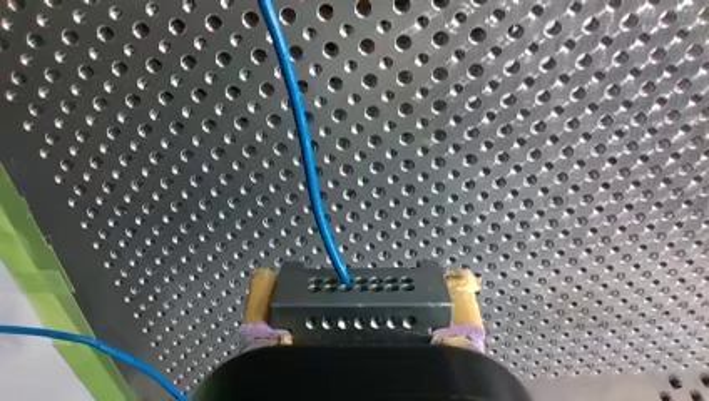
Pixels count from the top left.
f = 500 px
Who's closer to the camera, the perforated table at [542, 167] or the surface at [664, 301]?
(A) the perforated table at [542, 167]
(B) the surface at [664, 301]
A
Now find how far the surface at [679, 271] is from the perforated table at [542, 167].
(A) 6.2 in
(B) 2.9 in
A
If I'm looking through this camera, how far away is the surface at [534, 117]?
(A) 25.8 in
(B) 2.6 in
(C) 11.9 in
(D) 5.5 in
C
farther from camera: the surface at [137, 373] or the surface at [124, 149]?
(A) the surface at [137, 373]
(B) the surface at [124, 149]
A
